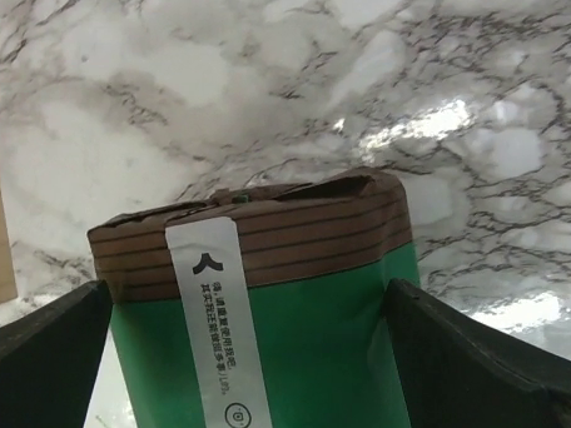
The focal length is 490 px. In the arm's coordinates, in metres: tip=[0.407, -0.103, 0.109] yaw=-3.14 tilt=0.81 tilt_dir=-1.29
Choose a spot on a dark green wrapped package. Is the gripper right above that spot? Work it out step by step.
Dark green wrapped package: at (274, 398)
Where the gripper would land: (245, 290)
Offset right in the image: about 0.014 m
Offset up in the image: about -0.024 m
Image right, in the arm's axes = (cos(yaw), sin(yaw)) = (cos(-3.14), sin(-3.14)) = (-1.000, -0.002)
Image up, in the arm's axes = (-sin(yaw), cos(yaw)) = (0.002, -1.000)
Move = offset right * image right + offset up * image up = 0.014 * (-1.000, -0.002) + (-0.024) * (0.002, -1.000) = (-0.014, 0.024) m
New position = tip + move = (0.407, -0.103) + (-0.014, 0.024) = (0.393, -0.079) m
Distance to move = sqrt((-0.014)^2 + 0.024^2) = 0.028 m
Lined up (within 0.02 m)? 0.028 >= 0.02, so no
